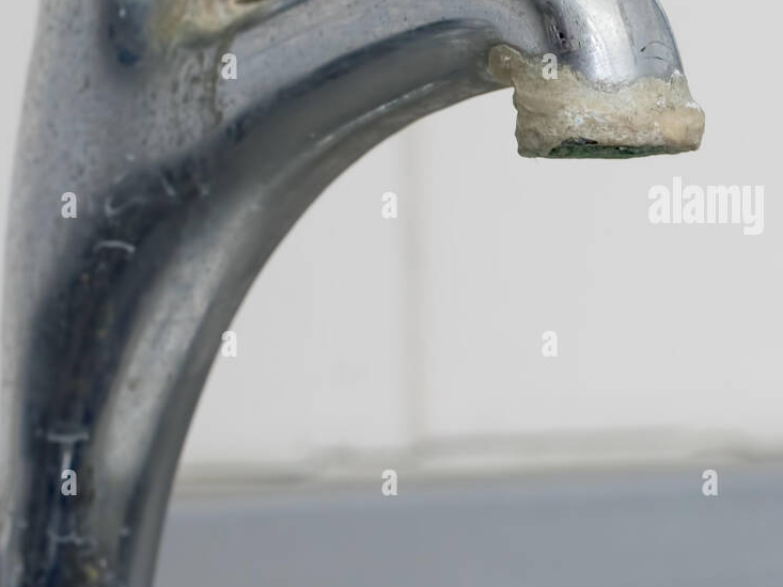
For this image, determine the depth of the curved metal pipe @ column 229, row 184. Round it. Spell it out.
=> thirty-two centimetres
What is the length of the spout tip @ column 597, row 111 at its widest or tallest, whichever is longer? Round it. Spell it out.
=> three centimetres
